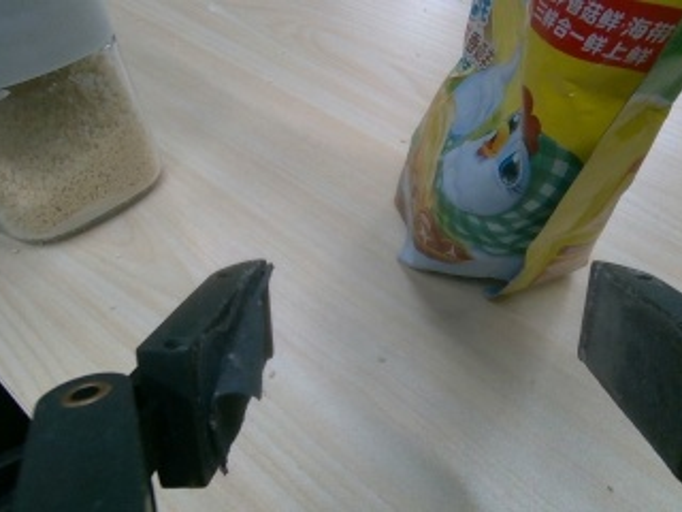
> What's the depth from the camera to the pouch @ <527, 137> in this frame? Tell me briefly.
Estimated at 10.9 cm.
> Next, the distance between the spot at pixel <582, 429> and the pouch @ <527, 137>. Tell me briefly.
Around 10.2 cm.
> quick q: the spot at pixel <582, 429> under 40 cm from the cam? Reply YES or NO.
YES
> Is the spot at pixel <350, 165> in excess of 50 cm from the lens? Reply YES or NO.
NO
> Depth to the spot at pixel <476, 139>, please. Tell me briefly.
Roughly 13.7 cm from the viewpoint.
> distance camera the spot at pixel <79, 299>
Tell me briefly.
19.0 cm or so.
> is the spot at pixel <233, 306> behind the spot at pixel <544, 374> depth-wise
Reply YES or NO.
NO
